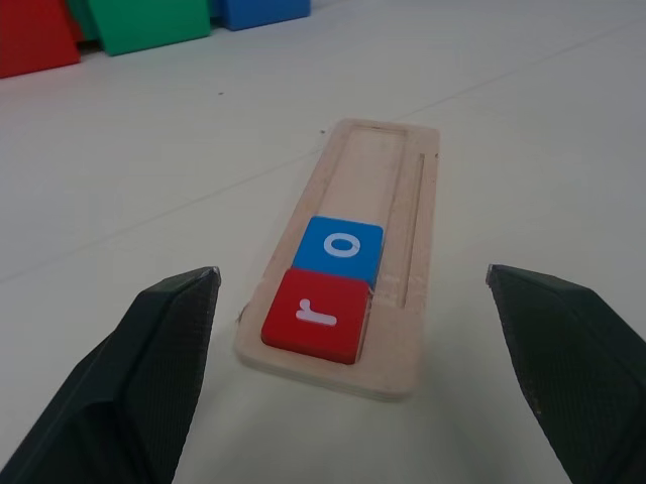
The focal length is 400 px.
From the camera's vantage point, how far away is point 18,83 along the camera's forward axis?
0.31 m

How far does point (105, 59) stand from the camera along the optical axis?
34.9 cm

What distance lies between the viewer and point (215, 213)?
184 mm

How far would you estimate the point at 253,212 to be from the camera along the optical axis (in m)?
0.18

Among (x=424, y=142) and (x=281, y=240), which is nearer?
(x=281, y=240)

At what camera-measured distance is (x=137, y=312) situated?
2.79 inches

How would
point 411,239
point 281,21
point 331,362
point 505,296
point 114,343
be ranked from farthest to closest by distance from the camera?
point 281,21, point 411,239, point 331,362, point 505,296, point 114,343

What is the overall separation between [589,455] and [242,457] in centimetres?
7.8

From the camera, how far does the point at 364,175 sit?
7.81 inches

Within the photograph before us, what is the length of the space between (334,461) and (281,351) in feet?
0.11

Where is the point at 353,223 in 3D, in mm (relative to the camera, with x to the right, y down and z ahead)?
(12, -8, 159)

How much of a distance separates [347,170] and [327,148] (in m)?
0.02

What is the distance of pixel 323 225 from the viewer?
158 millimetres

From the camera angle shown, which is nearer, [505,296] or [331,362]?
[505,296]

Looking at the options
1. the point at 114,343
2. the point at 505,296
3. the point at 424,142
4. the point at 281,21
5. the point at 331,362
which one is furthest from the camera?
the point at 281,21

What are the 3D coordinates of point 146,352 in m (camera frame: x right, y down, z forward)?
(-0.029, 0.018, 0.064)

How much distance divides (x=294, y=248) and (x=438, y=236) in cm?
6.1

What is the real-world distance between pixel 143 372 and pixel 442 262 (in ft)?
0.40

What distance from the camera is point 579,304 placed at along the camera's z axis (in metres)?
0.07

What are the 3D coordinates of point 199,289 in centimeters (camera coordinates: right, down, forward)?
(-2.7, 1.0, 8.7)

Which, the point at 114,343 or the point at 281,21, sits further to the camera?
the point at 281,21

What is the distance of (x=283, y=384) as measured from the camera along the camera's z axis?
119 millimetres

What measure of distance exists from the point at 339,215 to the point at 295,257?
40 mm
